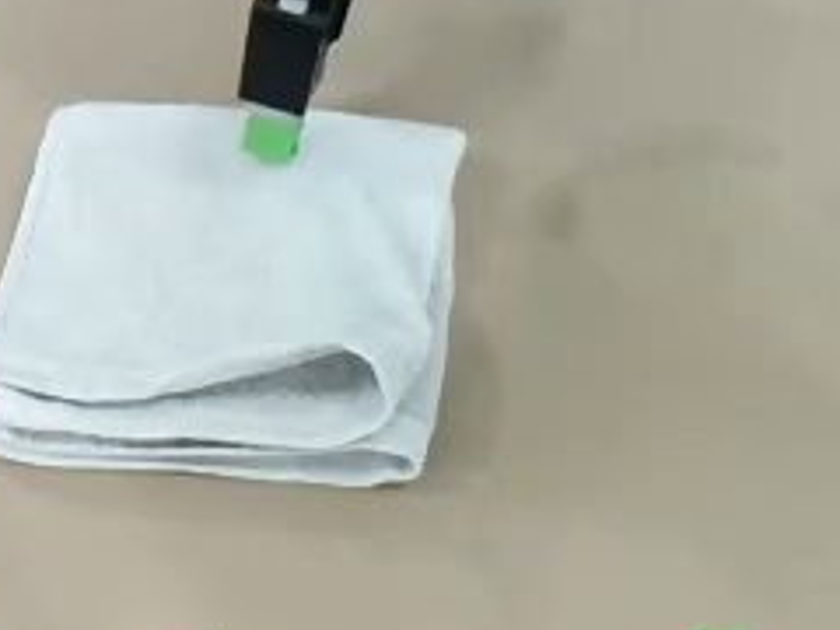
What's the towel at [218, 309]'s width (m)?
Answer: 0.191 metres.
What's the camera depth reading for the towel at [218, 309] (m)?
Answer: 0.514 metres.
